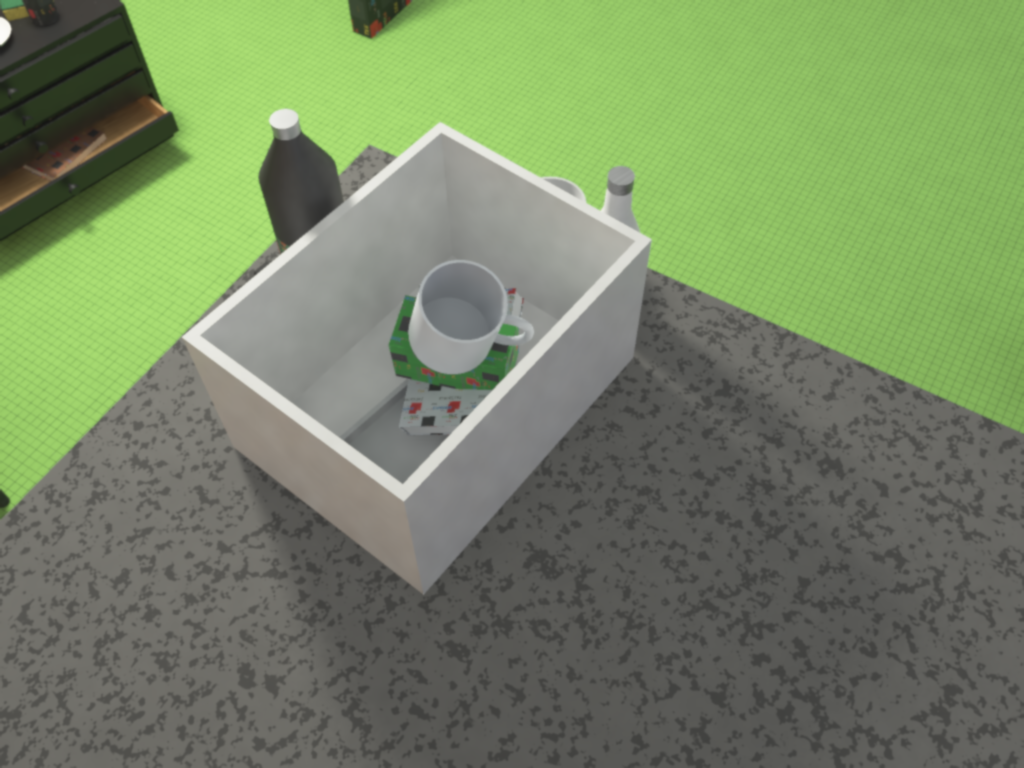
Question: How far away from the viewer does the mug located at (461, 315) sit?
(a) 110.8 centimeters
(b) 231.7 centimeters
(c) 484.8 centimeters
Answer: a

Question: How far away from the viewer does the spot at (249, 288) sit?
(a) 266.9 centimeters
(b) 167.5 centimeters
(c) 105.1 centimeters
Answer: c

Question: How far away from the viewer does the spot at (650, 719) sit?
(a) 151.5 centimeters
(b) 101.8 centimeters
(c) 45.9 centimeters
(d) 68.4 centimeters
Answer: b

Question: How far away from the viewer does the spot at (383, 490) sit?
(a) 57.5 centimeters
(b) 92.8 centimeters
Answer: b

Question: How far away from the viewer does the spot at (342, 230) sit?
(a) 112.2 centimeters
(b) 77.2 centimeters
Answer: a

Question: How far away from the viewer does the spot at (392, 409) sit?
(a) 212.4 centimeters
(b) 122.0 centimeters
(c) 369.7 centimeters
Answer: b

Question: Need depth of the spot at (12, 539) from the camera.
(a) 335.1 centimeters
(b) 233.5 centimeters
(c) 162.8 centimeters
(d) 113.5 centimeters
Answer: d

Question: Depth to the spot at (796, 66), please.
(a) 135.8 centimeters
(b) 293.2 centimeters
Answer: b

